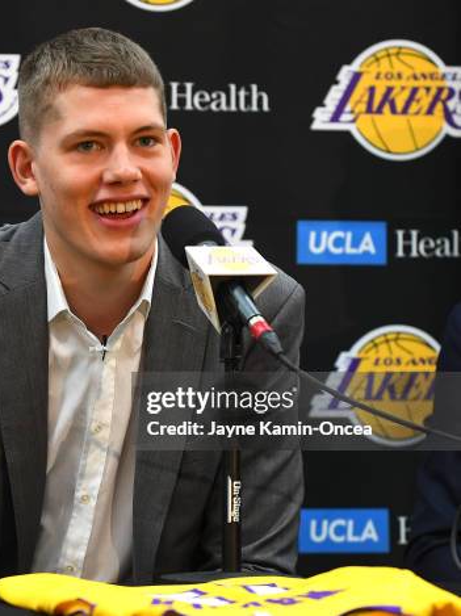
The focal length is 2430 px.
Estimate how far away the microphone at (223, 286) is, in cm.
220.1
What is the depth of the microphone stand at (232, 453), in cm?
221.2
